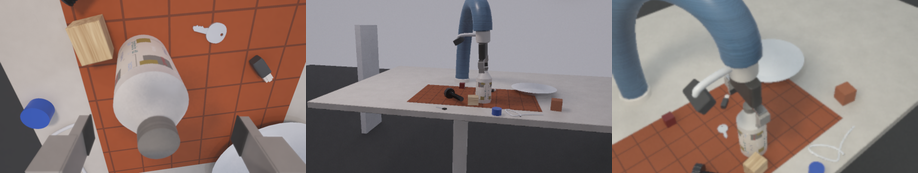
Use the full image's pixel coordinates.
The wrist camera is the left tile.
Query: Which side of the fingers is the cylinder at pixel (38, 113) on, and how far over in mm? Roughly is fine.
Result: left: 163
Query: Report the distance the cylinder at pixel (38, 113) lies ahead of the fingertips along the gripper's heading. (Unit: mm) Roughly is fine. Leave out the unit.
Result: 104
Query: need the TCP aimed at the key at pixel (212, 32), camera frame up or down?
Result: up
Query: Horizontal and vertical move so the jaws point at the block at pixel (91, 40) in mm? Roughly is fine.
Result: left: 73, up: 41
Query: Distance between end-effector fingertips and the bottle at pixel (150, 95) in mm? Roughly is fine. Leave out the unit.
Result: 26
